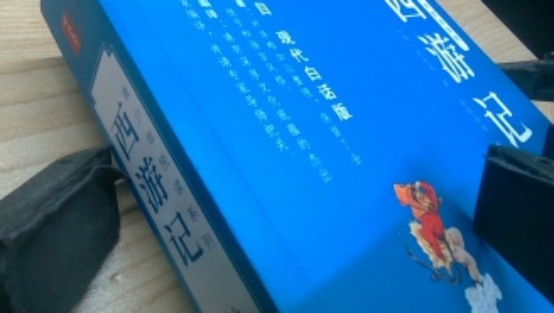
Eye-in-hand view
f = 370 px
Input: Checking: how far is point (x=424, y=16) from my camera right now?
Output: 6.6 inches
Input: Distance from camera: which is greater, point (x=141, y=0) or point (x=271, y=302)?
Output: Point (x=141, y=0)
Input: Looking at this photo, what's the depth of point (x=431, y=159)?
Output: 4.1 inches
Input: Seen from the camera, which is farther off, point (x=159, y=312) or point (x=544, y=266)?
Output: Point (x=159, y=312)
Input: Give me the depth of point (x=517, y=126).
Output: 6.0 inches
